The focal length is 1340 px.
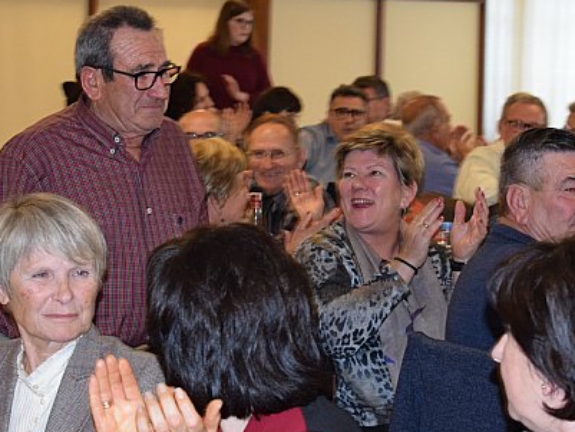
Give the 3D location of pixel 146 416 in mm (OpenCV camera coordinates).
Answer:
(-216, 309, 2073)

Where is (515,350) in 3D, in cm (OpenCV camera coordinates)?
(35, 21, 205)

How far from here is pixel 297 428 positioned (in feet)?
7.30

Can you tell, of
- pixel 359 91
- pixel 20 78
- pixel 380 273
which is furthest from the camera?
pixel 20 78

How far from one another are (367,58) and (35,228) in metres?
8.19

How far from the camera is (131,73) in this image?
12.0 ft

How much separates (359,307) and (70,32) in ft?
22.3

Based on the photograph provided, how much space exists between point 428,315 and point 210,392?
175cm

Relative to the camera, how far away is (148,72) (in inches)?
145

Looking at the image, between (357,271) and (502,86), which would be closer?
(357,271)

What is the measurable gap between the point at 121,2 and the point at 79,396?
24.3 ft

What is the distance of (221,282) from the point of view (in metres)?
2.28

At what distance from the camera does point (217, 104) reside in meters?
8.78

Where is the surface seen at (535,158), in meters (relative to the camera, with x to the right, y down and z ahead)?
(0.72, -0.17, 3.89)

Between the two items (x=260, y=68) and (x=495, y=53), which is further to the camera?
(x=495, y=53)

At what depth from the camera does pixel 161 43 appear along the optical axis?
148 inches

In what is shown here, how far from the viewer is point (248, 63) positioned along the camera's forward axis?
8895mm

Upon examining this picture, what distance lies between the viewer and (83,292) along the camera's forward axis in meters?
2.92

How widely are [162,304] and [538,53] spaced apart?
33.9 ft

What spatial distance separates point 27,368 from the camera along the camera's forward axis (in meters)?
2.93

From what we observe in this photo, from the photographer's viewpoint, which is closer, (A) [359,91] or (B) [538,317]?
(B) [538,317]

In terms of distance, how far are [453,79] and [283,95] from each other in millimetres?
4022

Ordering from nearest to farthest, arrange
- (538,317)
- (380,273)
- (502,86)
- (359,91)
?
1. (538,317)
2. (380,273)
3. (359,91)
4. (502,86)
